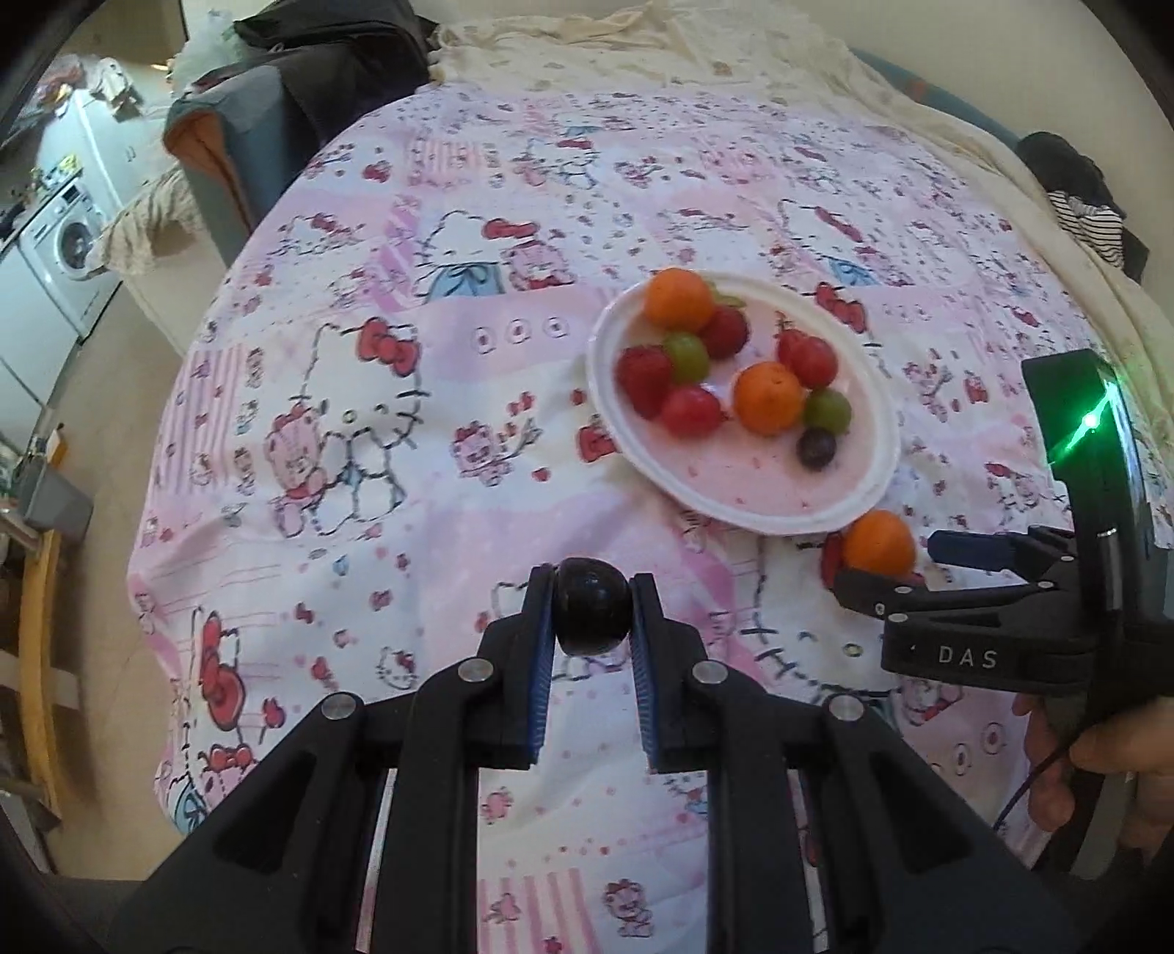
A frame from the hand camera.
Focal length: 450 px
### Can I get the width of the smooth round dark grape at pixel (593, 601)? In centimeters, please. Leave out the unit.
1.9

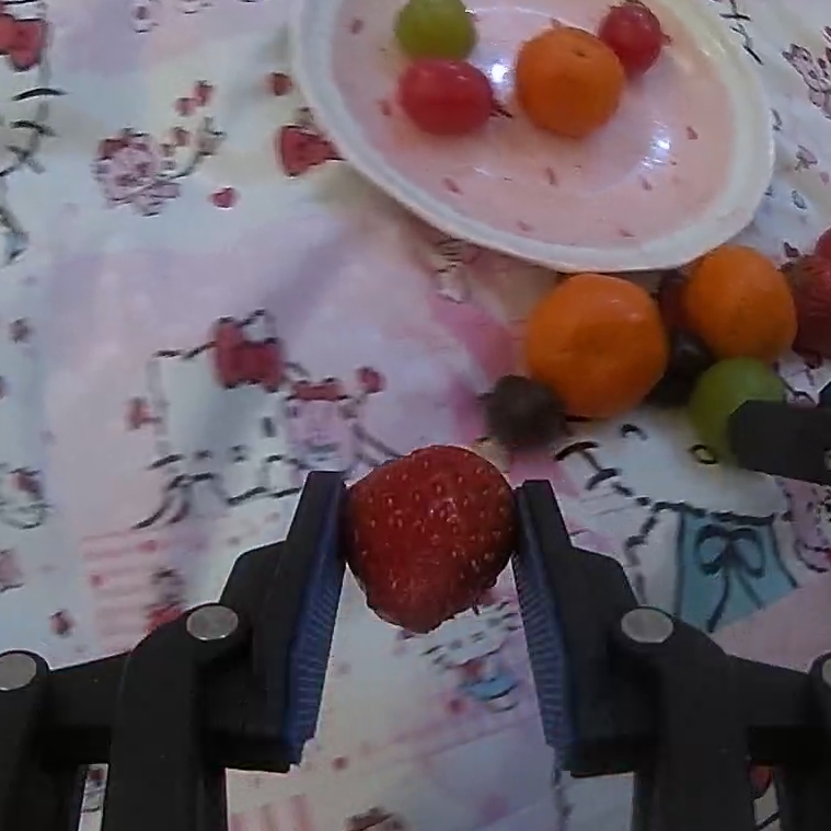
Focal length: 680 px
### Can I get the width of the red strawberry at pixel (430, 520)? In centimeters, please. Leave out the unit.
2.9

